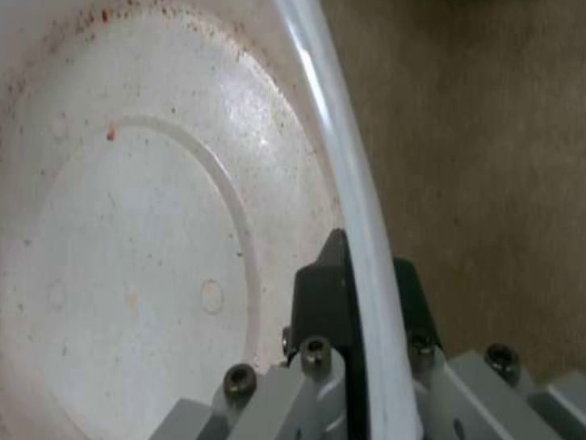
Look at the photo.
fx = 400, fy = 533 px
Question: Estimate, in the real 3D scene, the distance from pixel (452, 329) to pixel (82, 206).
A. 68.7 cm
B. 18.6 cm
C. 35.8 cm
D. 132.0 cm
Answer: A

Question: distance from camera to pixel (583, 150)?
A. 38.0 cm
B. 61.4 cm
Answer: B

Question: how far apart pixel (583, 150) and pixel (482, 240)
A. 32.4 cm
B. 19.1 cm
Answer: B

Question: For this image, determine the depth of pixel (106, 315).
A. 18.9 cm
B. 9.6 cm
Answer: A

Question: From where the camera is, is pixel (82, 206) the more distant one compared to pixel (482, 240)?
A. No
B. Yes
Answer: A

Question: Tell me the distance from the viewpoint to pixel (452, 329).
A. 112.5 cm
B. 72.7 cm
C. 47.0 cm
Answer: B

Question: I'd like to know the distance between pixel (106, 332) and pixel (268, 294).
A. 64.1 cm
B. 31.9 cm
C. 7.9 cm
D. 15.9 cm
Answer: C

